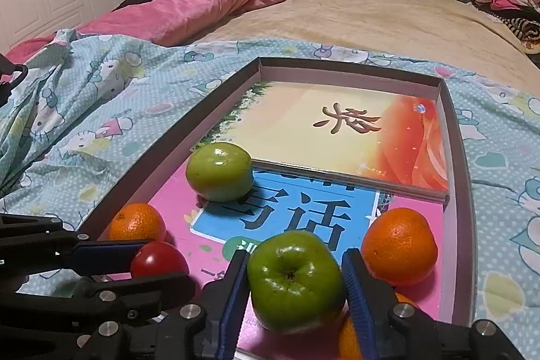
Toward the green apple @ 295,285, the pink book @ 174,194 must move in the image in this vertical direction: down.
the depth move for the pink book @ 174,194 to reach the green apple @ 295,285, relative to the camera, is closer
direction to move the orange @ 399,246 to reach the pink book @ 174,194, left or right: left
Toward the green apple @ 295,285, the orange @ 399,246 needs a camera-frame move of 5 centimeters to the left, 1 centimeter down and 3 centimeters back.
